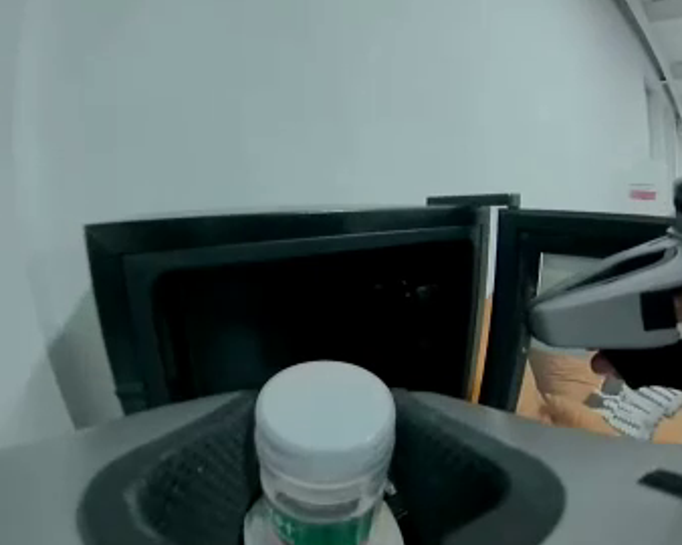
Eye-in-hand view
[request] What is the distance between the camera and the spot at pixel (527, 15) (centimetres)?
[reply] 85.4 centimeters.
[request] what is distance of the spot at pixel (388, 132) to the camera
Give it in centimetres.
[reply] 64.0 centimeters.
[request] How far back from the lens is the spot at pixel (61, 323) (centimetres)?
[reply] 39.7 centimeters.
